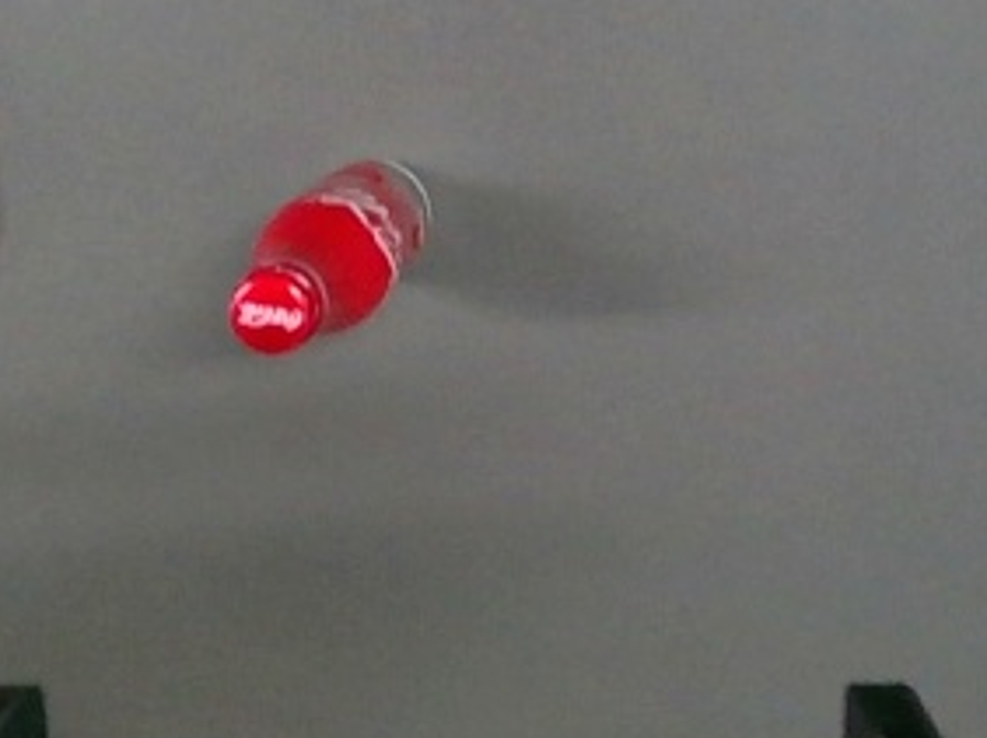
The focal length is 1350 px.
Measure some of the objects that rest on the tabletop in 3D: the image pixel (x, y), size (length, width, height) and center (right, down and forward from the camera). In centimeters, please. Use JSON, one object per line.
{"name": "red bottle", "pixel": [323, 264], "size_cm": [4.5, 4.3, 18.5], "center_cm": [-5.4, -5.1, 51.5]}

